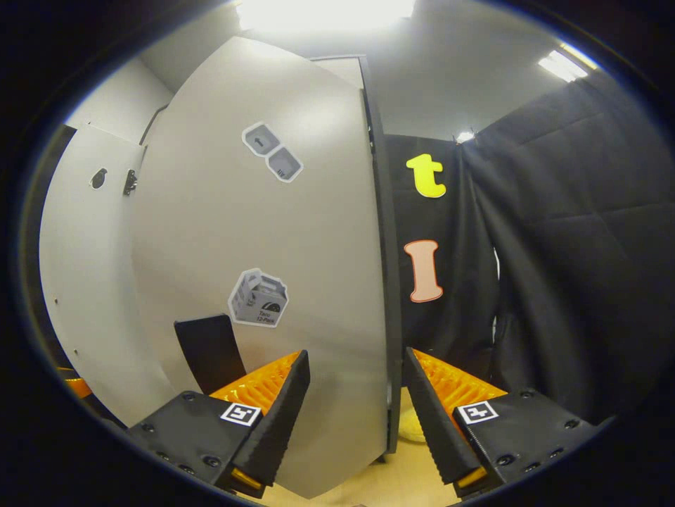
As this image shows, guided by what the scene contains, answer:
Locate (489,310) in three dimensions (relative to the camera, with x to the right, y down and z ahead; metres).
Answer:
(0.710, 0.303, 0.853)

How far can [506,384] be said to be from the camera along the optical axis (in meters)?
0.627

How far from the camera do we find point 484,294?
87.8cm

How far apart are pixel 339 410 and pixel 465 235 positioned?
3.409 ft

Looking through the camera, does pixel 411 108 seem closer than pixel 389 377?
No

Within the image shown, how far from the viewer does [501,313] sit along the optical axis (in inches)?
32.37

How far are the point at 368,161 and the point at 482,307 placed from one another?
988 millimetres

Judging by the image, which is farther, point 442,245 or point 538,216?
point 442,245

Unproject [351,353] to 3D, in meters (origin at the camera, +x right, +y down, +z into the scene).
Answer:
(0.015, 0.136, 0.246)

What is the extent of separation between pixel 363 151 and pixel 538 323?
3.019ft

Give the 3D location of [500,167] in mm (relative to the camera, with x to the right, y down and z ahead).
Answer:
(728, -457, 754)

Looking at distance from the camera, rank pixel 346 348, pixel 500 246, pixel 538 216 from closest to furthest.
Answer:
1. pixel 346 348
2. pixel 538 216
3. pixel 500 246

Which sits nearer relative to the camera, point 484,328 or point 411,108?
point 484,328

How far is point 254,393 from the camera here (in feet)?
0.273

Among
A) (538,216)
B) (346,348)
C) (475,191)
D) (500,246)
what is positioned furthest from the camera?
(475,191)

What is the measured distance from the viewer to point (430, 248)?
0.980 meters

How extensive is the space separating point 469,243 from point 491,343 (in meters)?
0.578

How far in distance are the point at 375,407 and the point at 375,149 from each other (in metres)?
0.409

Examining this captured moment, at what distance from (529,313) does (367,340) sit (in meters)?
0.838

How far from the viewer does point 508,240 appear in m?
0.775

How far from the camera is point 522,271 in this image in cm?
69.6

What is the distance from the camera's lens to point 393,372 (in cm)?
25.7

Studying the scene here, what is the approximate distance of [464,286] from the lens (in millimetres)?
961
